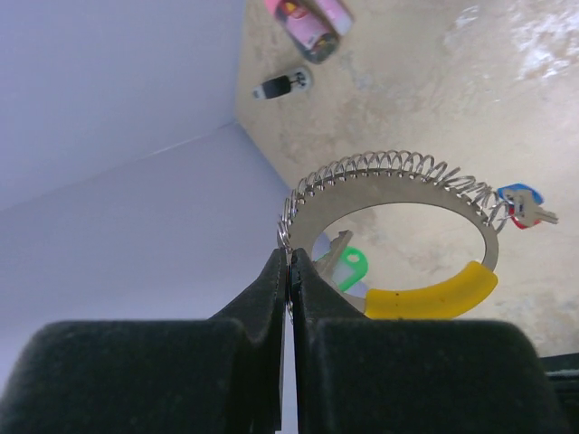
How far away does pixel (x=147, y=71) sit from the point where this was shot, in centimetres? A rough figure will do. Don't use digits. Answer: Sixty-two centimetres.
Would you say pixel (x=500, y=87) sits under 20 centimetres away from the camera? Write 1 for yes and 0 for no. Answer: 0
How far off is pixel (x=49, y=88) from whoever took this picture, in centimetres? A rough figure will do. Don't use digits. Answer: Fifty-three centimetres.
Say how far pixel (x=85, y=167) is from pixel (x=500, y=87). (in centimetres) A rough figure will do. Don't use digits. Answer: Seventy-two centimetres.
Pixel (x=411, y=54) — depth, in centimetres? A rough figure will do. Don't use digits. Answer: Forty centimetres.
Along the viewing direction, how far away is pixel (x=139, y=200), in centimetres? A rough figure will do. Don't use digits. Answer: Seventy-four centimetres.
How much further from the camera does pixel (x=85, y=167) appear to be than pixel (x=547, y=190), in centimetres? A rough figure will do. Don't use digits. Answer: Thirty-six centimetres.
